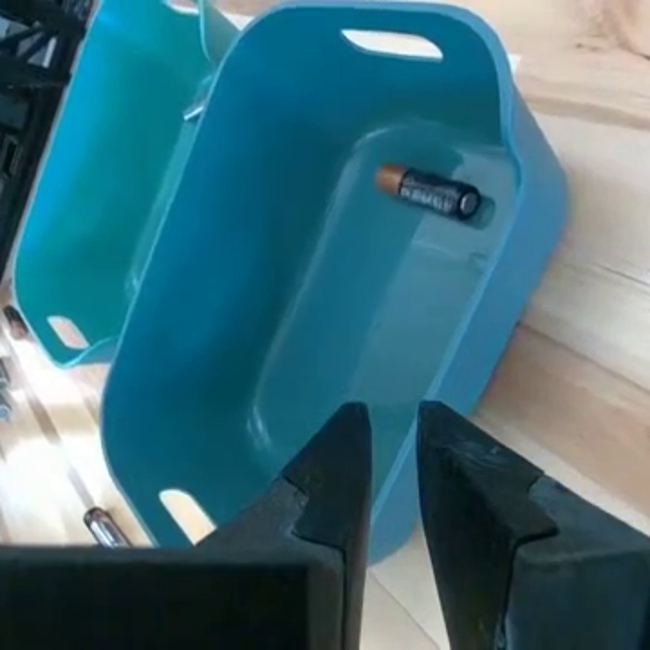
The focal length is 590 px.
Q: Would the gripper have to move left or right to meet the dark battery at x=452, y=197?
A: Right.
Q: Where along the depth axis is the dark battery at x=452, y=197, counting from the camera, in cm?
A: 23.5 centimeters.
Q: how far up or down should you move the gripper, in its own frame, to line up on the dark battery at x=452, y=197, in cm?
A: Up 2.3 centimeters.
